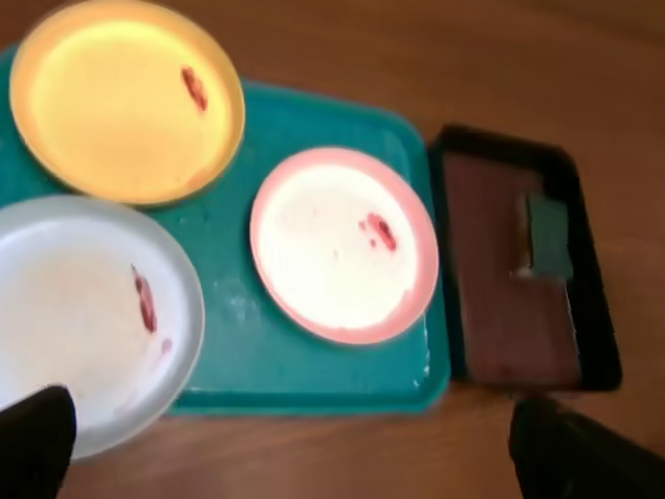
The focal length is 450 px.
| distance from camera to the tray at pixel (x=251, y=333) | 37 cm |
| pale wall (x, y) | no pale wall visible |
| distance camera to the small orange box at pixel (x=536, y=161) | not in frame |
